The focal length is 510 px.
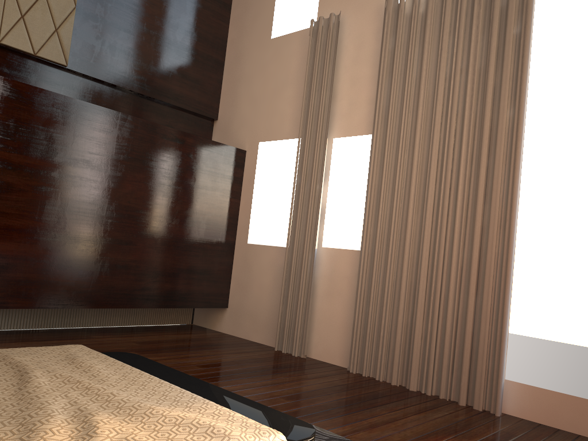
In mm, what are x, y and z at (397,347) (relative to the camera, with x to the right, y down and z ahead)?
(827, 1021, 4087)

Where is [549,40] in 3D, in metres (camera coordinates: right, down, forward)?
(2.16, -1.52, 4.30)

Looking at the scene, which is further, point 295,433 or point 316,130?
point 316,130

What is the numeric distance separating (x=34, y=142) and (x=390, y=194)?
9.72ft

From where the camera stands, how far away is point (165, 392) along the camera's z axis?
1.91 meters

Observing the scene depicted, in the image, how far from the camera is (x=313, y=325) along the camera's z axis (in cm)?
483

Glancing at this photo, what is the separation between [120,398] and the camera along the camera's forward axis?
5.71ft

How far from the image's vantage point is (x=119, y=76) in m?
5.25

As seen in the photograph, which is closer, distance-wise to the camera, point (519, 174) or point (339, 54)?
point (519, 174)

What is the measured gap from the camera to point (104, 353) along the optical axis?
265 cm

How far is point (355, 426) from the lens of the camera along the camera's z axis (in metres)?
2.95

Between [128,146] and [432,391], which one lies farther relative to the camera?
[128,146]

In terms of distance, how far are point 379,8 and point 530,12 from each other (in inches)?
58.8

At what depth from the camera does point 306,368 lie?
4336mm

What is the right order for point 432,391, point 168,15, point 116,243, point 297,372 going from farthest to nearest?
point 168,15
point 116,243
point 297,372
point 432,391

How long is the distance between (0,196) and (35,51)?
1512 millimetres

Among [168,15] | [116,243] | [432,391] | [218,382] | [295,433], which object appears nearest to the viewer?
[295,433]

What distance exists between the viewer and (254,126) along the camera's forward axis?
18.9 feet

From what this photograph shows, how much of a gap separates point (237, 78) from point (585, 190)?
12.8 feet

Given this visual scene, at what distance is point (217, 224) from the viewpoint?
218 inches

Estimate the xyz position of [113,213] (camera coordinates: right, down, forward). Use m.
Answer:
(-1.64, -0.06, 4.63)

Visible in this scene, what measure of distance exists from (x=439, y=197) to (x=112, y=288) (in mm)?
2983

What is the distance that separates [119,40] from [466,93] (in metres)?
3.50
